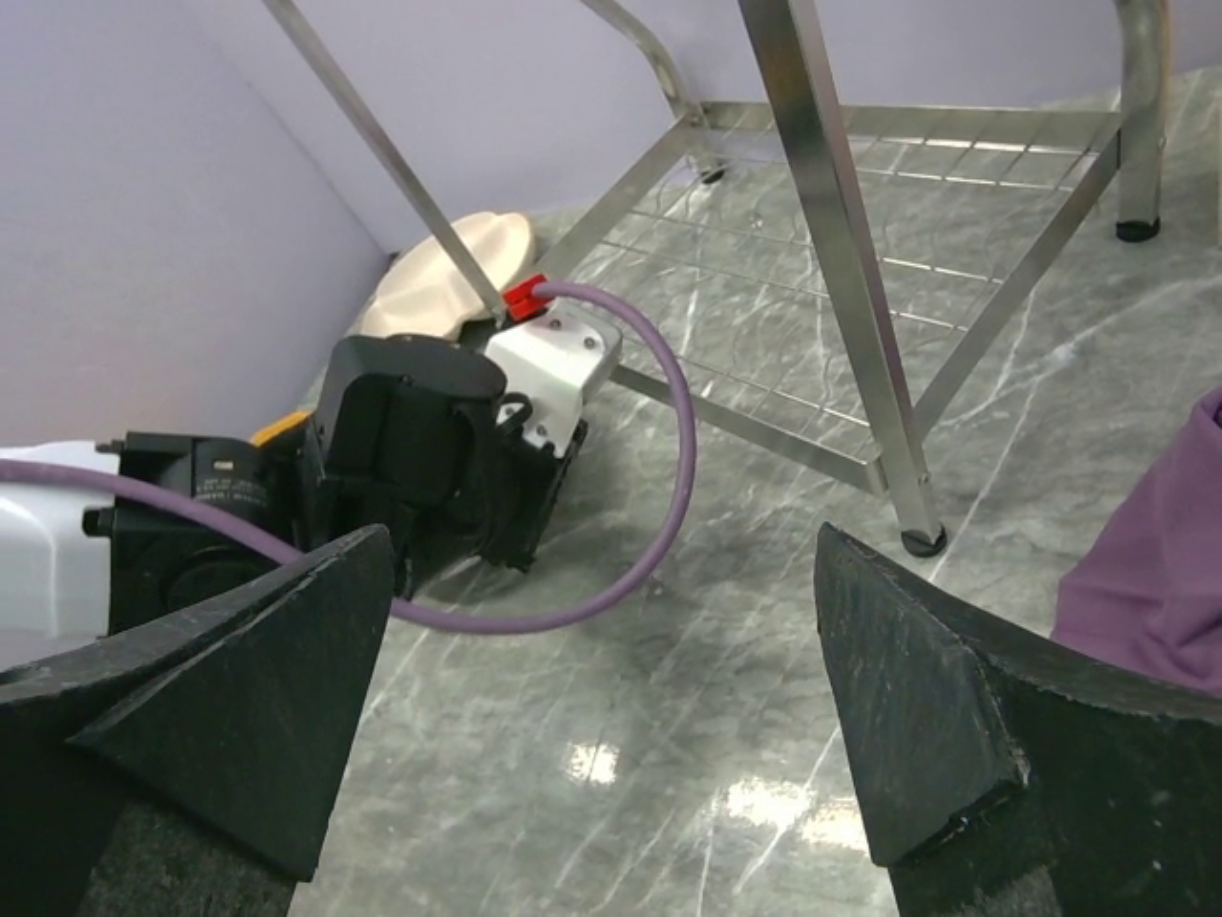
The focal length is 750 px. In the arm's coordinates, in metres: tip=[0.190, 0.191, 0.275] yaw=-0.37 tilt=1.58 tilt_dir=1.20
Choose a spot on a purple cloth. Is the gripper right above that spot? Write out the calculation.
Purple cloth: at (1138, 606)
Where the gripper would land: (885, 848)
Offset right in the picture ≈ 0.132 m
Offset up in the picture ≈ 0.082 m
Picture right, in the arm's axes = (cos(yaw), sin(yaw)) = (cos(-0.37), sin(-0.37)) = (0.932, -0.362)
Picture up, in the arm's axes = (-sin(yaw), cos(yaw)) = (0.362, 0.932)
Move = offset right * picture right + offset up * picture up = 0.132 * (0.932, -0.362) + 0.082 * (0.362, 0.932) = (0.153, 0.029) m
Target = tip + move = (0.190, 0.191) + (0.153, 0.029) = (0.343, 0.220) m
Length of the move = sqrt(0.153^2 + 0.029^2) = 0.156 m
Lined up (within 0.02 m)? 0.156 >= 0.02, so no
